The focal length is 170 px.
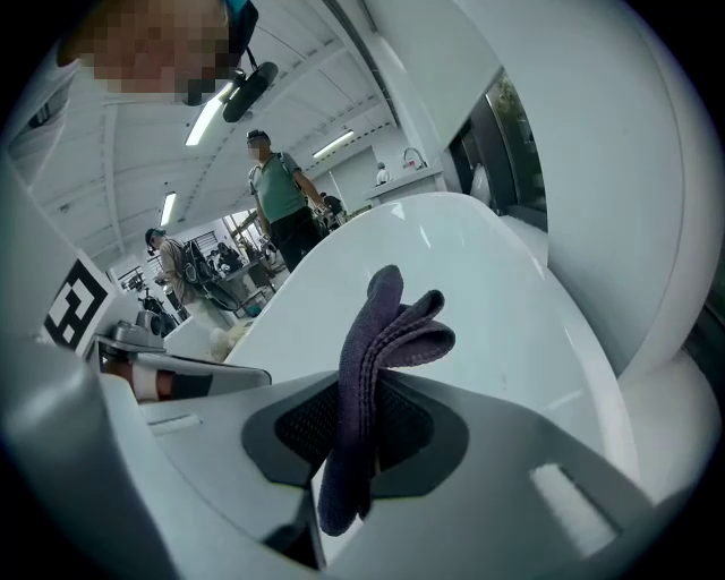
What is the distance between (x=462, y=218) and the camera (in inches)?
18.65

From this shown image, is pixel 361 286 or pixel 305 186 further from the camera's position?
pixel 305 186

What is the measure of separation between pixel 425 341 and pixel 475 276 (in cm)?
43.9

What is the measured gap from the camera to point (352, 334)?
96 millimetres

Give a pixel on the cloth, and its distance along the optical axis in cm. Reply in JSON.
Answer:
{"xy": [380, 340], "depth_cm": 9.4}

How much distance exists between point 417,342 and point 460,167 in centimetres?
184.1

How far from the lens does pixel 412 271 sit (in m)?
0.717

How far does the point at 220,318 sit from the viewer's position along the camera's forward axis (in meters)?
1.548

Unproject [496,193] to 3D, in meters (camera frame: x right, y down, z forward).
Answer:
(0.735, -0.515, 0.715)

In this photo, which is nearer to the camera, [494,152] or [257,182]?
[494,152]

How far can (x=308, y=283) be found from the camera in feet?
2.129

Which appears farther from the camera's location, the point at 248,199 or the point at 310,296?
the point at 248,199

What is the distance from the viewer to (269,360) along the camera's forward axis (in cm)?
41.3

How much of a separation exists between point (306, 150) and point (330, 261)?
4.576 m

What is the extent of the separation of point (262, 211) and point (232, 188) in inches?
143.40

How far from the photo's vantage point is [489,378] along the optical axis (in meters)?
0.322

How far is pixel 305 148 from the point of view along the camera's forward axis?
3.510m

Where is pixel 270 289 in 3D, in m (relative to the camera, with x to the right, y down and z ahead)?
(-1.945, 0.036, 3.396)
